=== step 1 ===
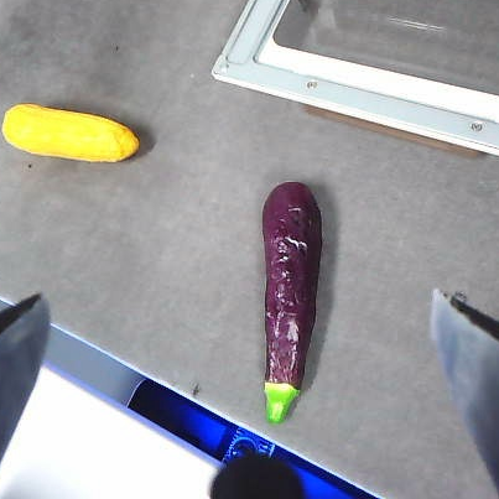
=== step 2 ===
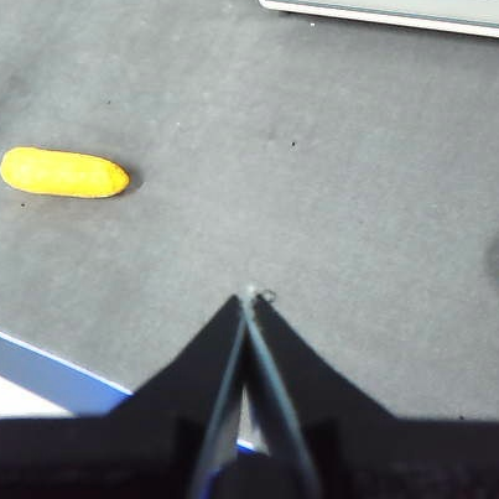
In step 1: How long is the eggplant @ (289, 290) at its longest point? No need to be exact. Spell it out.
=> Six inches.
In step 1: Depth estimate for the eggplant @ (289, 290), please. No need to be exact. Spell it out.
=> Fifteen inches.
